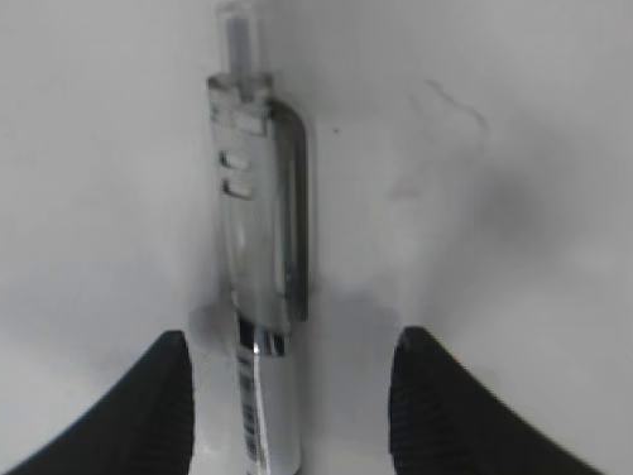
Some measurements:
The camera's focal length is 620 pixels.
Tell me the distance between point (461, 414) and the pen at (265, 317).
0.041 m

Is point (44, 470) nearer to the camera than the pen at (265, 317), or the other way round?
Point (44, 470)

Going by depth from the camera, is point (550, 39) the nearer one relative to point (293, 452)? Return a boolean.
True

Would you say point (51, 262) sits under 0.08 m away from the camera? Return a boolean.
False

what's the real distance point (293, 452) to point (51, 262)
0.062 m

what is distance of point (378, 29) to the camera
0.100 m

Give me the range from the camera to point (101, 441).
0.080 m

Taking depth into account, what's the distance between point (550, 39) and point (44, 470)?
0.095 m

